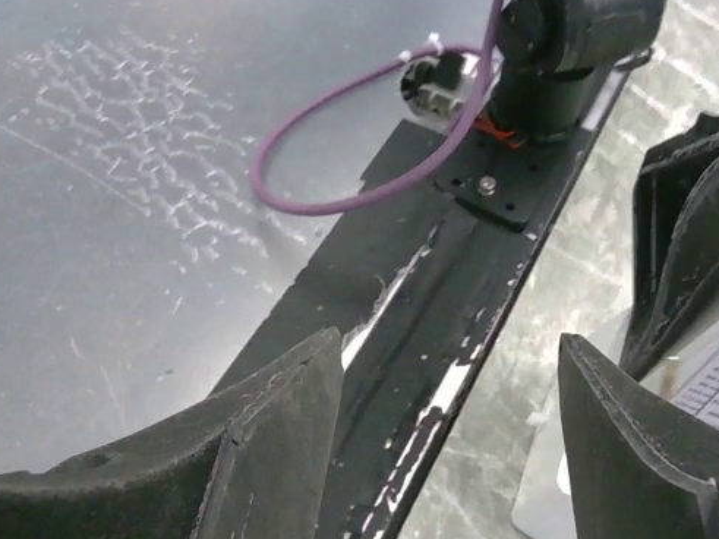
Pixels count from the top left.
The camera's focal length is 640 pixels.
is the camera less than 82 cm away from the spot at pixel (x=432, y=305)
1: No
2: Yes
2
Find the distance between the spot at pixel (x=40, y=170) and the camera.
1: 44 cm
2: 25 cm
1
Find the distance between the spot at pixel (x=486, y=528) and the spot at pixel (x=44, y=388).
1: 15 cm
2: 24 cm
3: 39 cm
4: 64 cm
2
Which is closer: the spot at pixel (x=486, y=528), the spot at pixel (x=98, y=183)?
1: the spot at pixel (x=486, y=528)
2: the spot at pixel (x=98, y=183)
1
farther from camera: the spot at pixel (x=545, y=97) or the spot at pixel (x=527, y=482)?
1: the spot at pixel (x=527, y=482)
2: the spot at pixel (x=545, y=97)
2
